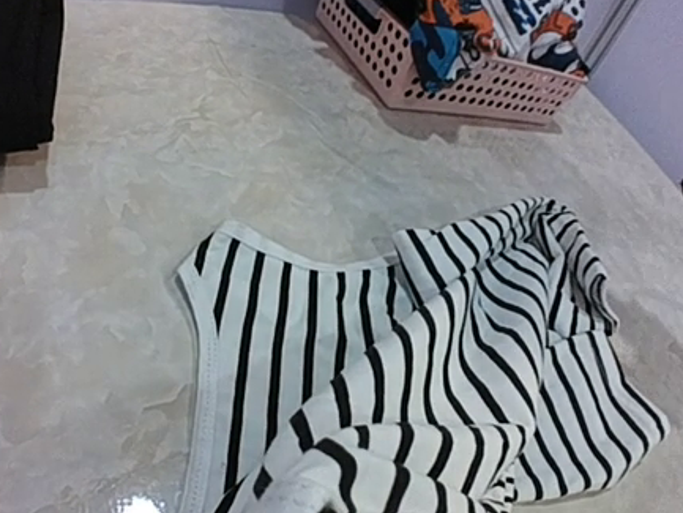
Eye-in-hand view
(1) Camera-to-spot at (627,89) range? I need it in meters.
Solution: 0.855
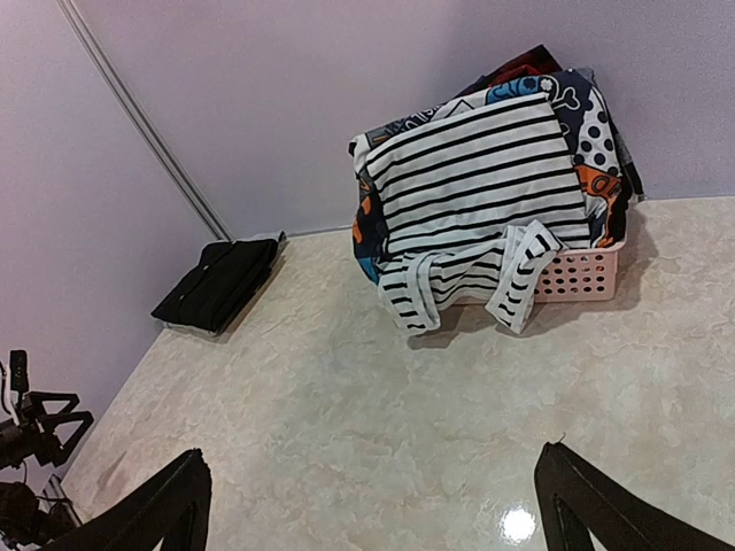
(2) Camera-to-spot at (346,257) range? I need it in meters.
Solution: 0.668
